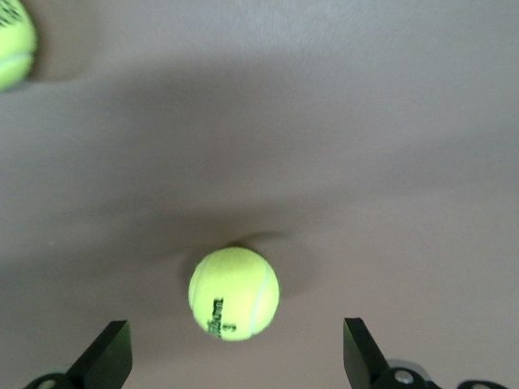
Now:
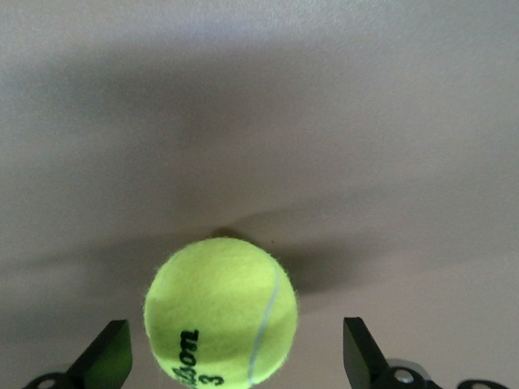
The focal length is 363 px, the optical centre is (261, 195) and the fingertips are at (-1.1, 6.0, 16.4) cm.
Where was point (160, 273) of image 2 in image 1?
[197, 270]
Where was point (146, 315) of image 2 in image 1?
[190, 295]
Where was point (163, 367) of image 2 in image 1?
[200, 322]
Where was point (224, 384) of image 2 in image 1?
[236, 331]
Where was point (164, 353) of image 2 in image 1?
[204, 313]
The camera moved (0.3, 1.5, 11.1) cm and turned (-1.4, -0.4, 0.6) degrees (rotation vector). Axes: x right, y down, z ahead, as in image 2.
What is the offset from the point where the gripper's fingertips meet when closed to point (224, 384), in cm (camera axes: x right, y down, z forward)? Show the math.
Match in image 1: (236, 331)
Lens distortion: small
Without the rotation = (236, 331) rotated by (1.4, 0.4, -0.6) degrees = (240, 321)
Shift in y = 321 - 384 = -63 px
Pixels from centre = 321 - 195 = 126 px
Depth = (focal length * move down - pixels from centre * move ahead) / shift = (363 * 1.5 - 126 * 11.1) / (-63) = (544.5 - 1398.6) / (-63) = -854.1 / (-63) = 13.6 cm
Right of the camera = (x - centre x) * depth / focal length = (224 - 261) * 13.6 / 363 = -1.4 cm
Down from the camera = (y - centre y) * depth / focal length = (384 - 195) * 13.6 / 363 = 7.1 cm
From the fingertips = (right, down, depth) - fingertips = (-1.4, 7.1, 13.6) - (-1.1, 6.0, 16.4) = (-0.3, 1.1, -2.8) cm
Between the fingers? maybe
